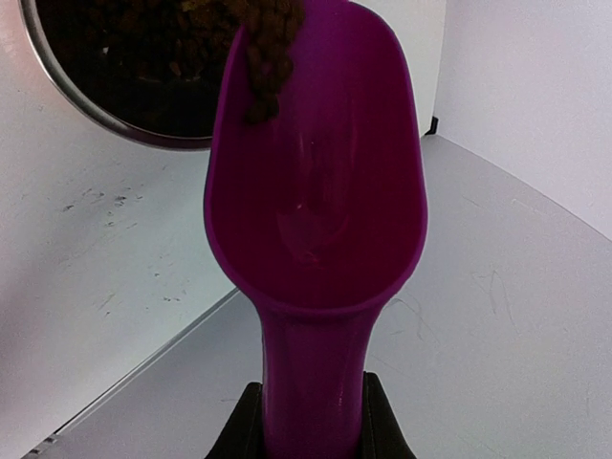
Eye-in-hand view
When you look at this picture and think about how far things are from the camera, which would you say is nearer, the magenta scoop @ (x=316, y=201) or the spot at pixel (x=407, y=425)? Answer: magenta scoop @ (x=316, y=201)
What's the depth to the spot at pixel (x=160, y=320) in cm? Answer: 25.9
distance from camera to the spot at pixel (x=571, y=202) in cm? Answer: 36.6
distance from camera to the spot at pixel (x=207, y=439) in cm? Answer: 25.8
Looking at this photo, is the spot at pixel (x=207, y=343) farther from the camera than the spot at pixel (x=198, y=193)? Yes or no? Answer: yes
